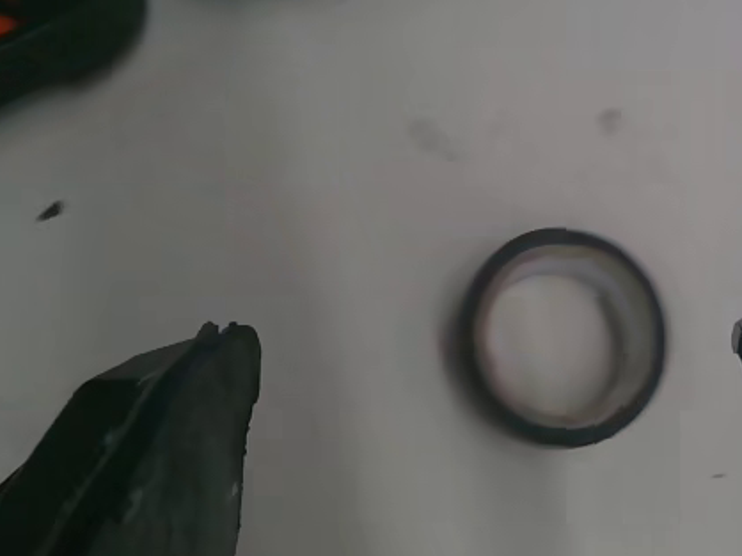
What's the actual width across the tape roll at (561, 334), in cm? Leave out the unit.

5

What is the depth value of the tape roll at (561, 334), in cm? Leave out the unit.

17

